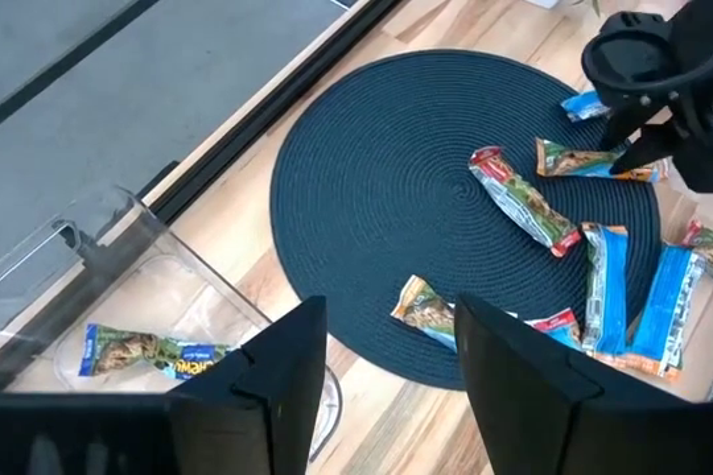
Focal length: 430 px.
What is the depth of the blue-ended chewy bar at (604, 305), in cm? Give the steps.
Physical size ~ 11.7 cm
Edge pixels: (604, 226), (604, 354)
Size in pixels = 354 - 226 = 128 px
Distance = focal length * physical size / size in pixels = 430 * 11.7 / 128 = 39.3 cm
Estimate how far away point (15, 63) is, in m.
1.648
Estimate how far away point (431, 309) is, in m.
0.365
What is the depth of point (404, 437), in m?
0.349
